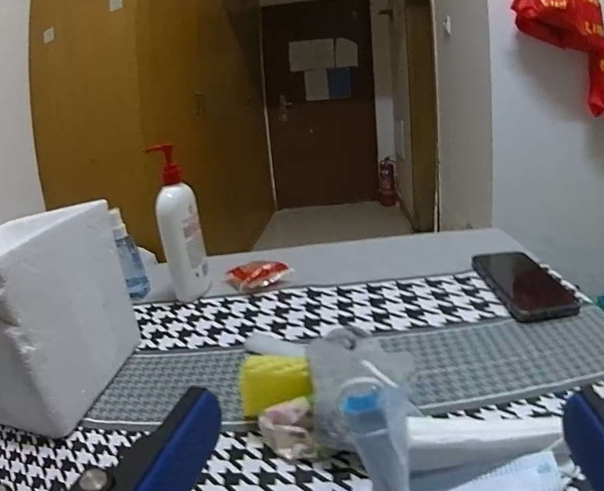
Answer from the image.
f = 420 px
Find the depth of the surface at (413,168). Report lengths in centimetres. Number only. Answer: 285.3
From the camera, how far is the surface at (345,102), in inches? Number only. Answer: 147.9
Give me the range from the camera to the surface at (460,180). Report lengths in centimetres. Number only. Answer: 171.4
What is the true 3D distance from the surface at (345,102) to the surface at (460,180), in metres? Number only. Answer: 2.327
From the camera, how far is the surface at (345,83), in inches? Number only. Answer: 145.7
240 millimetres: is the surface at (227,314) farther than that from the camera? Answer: yes
